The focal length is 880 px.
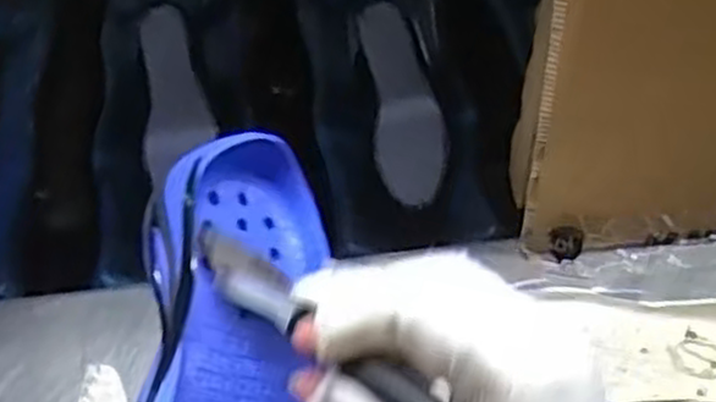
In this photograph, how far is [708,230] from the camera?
653 millimetres

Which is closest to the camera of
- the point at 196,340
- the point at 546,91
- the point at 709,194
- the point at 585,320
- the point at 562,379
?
the point at 562,379

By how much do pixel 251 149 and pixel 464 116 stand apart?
1.415 feet

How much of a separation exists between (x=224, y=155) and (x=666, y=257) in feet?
1.323

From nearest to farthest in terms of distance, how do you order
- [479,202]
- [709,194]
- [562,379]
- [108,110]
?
1. [562,379]
2. [709,194]
3. [479,202]
4. [108,110]

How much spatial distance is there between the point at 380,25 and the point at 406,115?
0.292ft

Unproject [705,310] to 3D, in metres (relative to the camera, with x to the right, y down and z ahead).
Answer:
(0.231, 0.073, 0.589)

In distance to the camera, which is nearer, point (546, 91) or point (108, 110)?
point (546, 91)

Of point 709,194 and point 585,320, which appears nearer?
point 585,320

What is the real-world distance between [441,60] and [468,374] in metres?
0.588

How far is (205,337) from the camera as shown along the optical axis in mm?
328

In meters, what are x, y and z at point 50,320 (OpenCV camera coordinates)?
(-0.215, 0.084, 0.620)

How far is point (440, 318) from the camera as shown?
0.277m

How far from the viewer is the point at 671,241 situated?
2.143 ft

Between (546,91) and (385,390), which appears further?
(546,91)

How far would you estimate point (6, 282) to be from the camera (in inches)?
27.49

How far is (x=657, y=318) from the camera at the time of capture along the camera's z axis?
59.1 centimetres

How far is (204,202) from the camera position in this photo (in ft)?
1.184

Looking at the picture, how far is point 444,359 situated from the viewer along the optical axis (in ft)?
0.888

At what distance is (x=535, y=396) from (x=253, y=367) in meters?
0.119

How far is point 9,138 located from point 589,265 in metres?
0.525

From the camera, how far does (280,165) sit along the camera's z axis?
38.1 centimetres

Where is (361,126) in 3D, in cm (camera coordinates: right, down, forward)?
(0.3, -6.5, 77.2)
